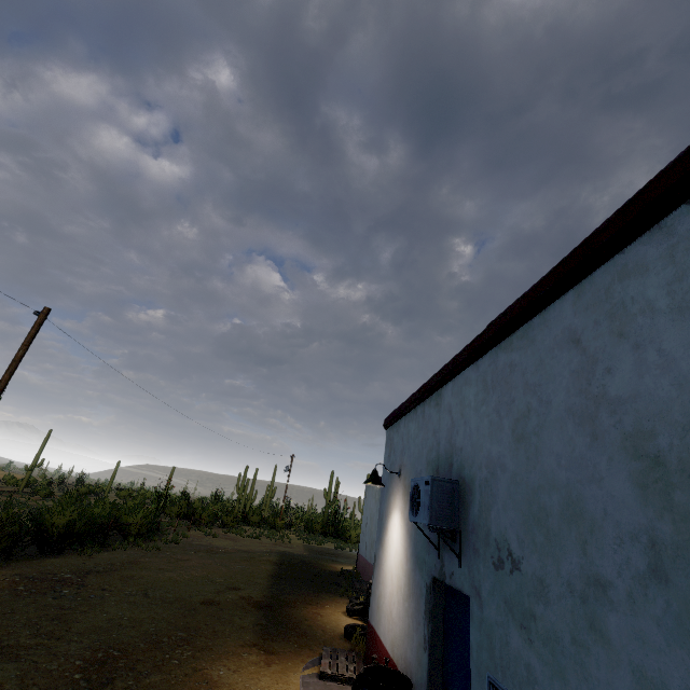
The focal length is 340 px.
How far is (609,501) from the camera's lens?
2205mm

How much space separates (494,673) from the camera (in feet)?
9.83

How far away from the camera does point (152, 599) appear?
875 cm

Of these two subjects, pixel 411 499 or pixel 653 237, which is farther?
pixel 411 499

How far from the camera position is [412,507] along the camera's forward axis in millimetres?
4691

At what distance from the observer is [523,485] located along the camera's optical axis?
308 centimetres

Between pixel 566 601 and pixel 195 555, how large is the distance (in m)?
17.5

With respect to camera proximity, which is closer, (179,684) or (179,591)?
(179,684)

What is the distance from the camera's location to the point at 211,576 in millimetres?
12000

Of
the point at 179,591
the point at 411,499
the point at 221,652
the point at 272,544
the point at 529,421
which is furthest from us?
the point at 272,544

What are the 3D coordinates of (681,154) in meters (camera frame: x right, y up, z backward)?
(2.02, 1.14, -2.07)

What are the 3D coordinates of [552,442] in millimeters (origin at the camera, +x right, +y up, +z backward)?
(1697, -798, -2820)

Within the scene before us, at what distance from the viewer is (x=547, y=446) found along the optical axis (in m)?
2.88

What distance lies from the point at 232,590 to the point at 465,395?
34.3 feet

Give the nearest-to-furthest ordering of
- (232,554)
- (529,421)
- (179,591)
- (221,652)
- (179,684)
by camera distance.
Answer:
(529,421), (179,684), (221,652), (179,591), (232,554)

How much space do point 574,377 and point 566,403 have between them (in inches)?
8.4

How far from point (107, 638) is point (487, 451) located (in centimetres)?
769

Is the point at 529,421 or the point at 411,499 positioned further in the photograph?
the point at 411,499

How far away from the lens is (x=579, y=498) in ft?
8.02

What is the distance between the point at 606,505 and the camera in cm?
222

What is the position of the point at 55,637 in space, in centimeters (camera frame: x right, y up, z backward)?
(-516, -522, -615)

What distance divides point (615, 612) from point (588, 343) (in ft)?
5.66

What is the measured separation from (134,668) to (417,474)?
18.1 feet
